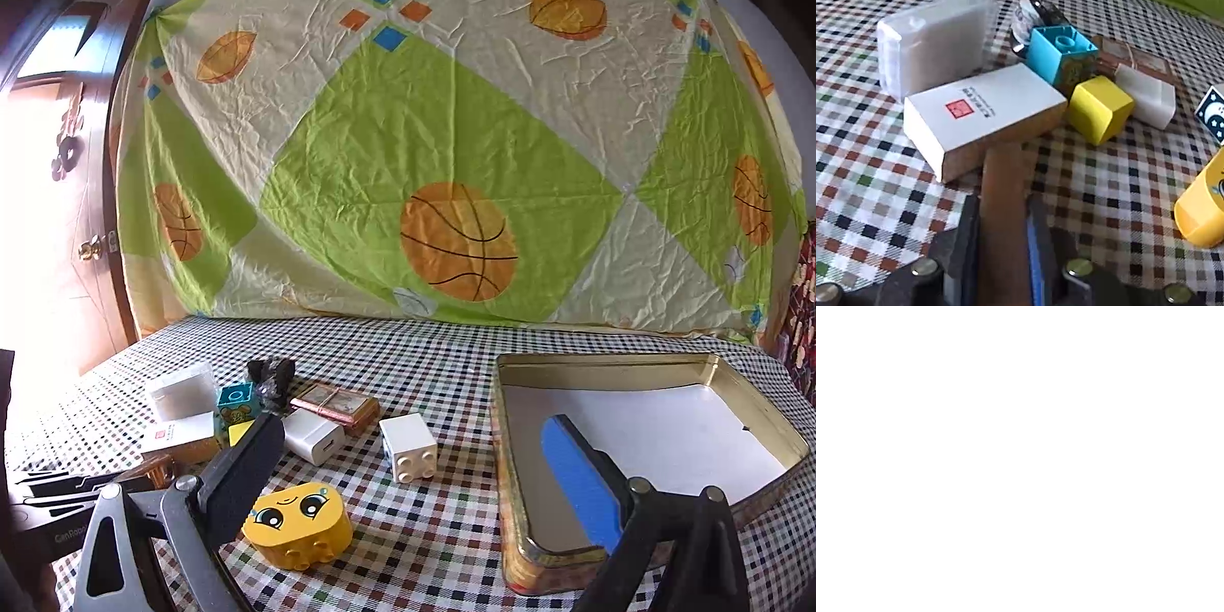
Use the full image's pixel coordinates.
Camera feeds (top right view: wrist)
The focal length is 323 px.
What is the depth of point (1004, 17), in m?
0.290
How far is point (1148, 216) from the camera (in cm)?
15.7
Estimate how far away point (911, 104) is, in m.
0.153
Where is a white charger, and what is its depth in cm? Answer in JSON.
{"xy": [1150, 94], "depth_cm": 20.5}
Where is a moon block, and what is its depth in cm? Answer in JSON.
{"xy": [1221, 115], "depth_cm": 21.0}
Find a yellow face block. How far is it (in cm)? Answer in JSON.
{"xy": [1218, 198], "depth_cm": 13.3}
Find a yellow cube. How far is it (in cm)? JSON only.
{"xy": [1099, 108], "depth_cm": 17.6}
